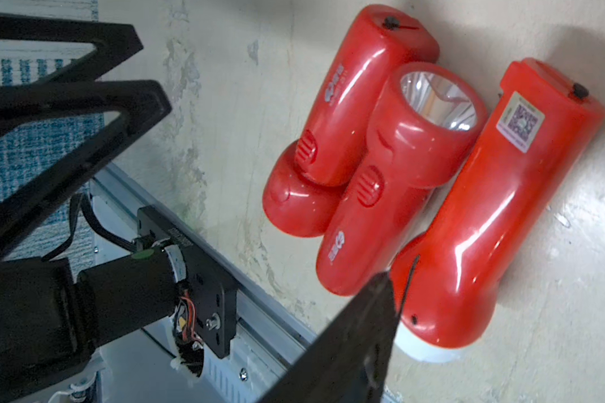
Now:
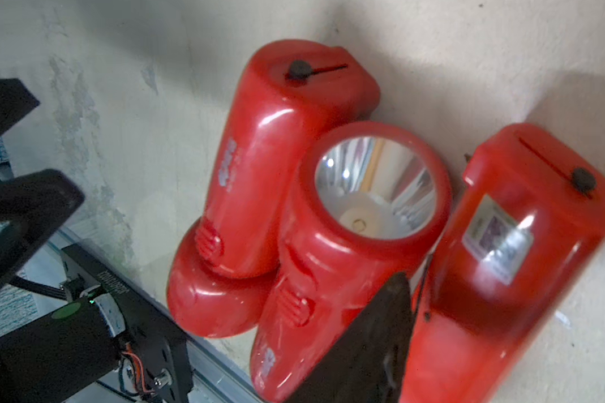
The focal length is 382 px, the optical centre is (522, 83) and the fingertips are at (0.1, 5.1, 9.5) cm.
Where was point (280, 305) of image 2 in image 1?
[356, 194]
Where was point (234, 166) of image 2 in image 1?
[338, 85]
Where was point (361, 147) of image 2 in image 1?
[428, 75]
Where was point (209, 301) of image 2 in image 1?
[297, 201]
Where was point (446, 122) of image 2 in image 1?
[486, 70]
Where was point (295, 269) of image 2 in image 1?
[381, 148]
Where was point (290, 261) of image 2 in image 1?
[378, 142]
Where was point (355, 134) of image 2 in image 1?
[424, 69]
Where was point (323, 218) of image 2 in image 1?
[407, 108]
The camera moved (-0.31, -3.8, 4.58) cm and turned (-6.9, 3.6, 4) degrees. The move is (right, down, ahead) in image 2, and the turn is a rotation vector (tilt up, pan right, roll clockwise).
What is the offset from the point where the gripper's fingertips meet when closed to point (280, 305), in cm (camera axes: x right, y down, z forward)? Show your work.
Match in image 1: (356, 194)
Lens distortion: small
Without the rotation = (356, 194) rotated by (6.9, -3.6, -4) degrees = (339, 160)
Shift in y = 160 - 305 = -145 px
Pixels from centre = 160 - 83 = 77 px
Depth = (focal length * move down - pixels from centre * move ahead) / shift = (382 * (-3.8) - 77 * 4.58) / (-145) = (-1451.6 - 352.66) / (-145) = -1804.26 / (-145) = 12.4 cm
Right of the camera: about -7.9 cm
Down from the camera: about 6.7 cm
Offset = (right, down, depth) - fingertips = (-7.9, 6.7, 12.4) - (0.1, 5.1, 9.5) = (-8.0, 1.6, 2.9) cm
Would closing now pinch that exact spot? no
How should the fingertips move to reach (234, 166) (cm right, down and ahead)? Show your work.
Match in image 1: (338, 85)
Lens distortion: small
Without the rotation = (338, 85) rotated by (6.9, -3.6, -4) degrees = (305, 52)
Shift in y = 52 - 166 = -114 px
Pixels from centre = 52 - 83 = -31 px
Depth = (focal length * move down - pixels from centre * move ahead) / shift = (382 * (-3.8) - (-31) * 4.58) / (-114) = (-1451.6 - (-141.98)) / (-114) = -1309.62 / (-114) = 11.5 cm
Right of the camera: about -8.7 cm
Down from the camera: about 2.3 cm
Offset = (right, down, depth) - fingertips = (-8.7, 2.3, 11.5) - (0.1, 5.1, 9.5) = (-8.8, -2.8, 2.0) cm
Would closing now pinch that exact spot? no
